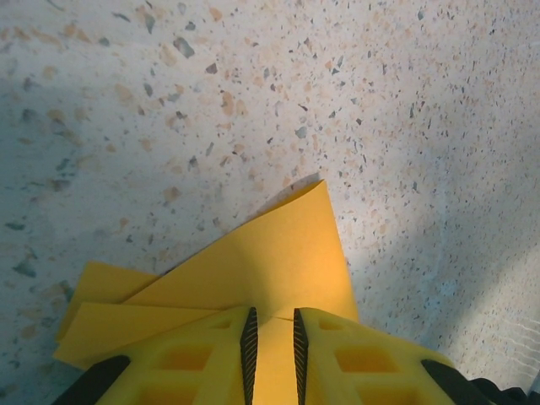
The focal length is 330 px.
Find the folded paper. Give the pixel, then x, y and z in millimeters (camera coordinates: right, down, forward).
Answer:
[278, 254], at (3, 15, 97)

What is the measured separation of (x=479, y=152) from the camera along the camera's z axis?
183mm

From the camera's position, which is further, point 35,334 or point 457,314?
point 457,314

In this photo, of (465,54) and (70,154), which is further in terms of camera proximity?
(465,54)

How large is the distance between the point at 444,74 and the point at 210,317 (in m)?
0.142

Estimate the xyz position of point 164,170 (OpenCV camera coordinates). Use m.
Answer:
(-0.024, -0.007, 0.074)

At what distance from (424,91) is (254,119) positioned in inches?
3.53

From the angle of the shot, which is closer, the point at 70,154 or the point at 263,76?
the point at 70,154

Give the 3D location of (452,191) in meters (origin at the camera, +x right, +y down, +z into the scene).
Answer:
(0.094, -0.005, 0.168)

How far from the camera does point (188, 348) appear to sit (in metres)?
0.069

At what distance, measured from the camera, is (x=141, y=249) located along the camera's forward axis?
7.3 cm

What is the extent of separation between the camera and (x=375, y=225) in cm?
12.8

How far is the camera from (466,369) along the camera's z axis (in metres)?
0.223

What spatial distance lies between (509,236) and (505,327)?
0.283ft

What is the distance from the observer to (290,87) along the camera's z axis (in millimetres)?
92

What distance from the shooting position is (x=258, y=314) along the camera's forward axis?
3.76 inches

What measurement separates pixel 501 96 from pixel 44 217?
9.09 inches

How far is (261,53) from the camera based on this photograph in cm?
8.5
